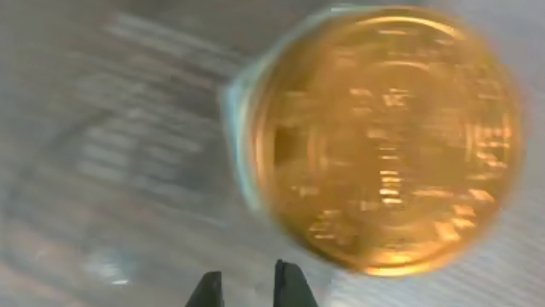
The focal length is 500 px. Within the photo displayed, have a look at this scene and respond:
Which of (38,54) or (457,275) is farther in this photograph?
(457,275)

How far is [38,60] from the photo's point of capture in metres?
0.117

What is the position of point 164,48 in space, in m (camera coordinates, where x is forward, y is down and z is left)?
(0.121, -0.027, 0.027)

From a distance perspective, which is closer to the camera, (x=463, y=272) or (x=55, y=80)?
(x=55, y=80)

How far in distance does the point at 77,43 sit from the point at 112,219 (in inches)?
1.77

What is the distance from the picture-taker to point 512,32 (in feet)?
0.441

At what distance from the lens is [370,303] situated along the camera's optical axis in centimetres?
13.6

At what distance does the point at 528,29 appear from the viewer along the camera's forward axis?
0.135 meters

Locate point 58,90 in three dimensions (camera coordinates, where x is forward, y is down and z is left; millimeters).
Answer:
(118, -16, 53)

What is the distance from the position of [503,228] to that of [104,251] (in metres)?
0.105

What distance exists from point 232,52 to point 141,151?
0.034 m

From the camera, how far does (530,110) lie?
0.451 ft

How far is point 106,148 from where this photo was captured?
12.2 centimetres

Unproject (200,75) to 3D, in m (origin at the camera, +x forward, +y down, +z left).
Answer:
(0.123, -0.020, 0.018)

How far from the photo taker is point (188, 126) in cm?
12.4

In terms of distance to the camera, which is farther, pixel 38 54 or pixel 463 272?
pixel 463 272

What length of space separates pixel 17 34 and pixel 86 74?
0.020 meters

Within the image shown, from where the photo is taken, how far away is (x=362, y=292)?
13.5 cm

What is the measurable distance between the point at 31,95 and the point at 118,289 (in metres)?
0.054

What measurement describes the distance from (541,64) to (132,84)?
4.25 inches

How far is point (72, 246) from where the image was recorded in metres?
0.123
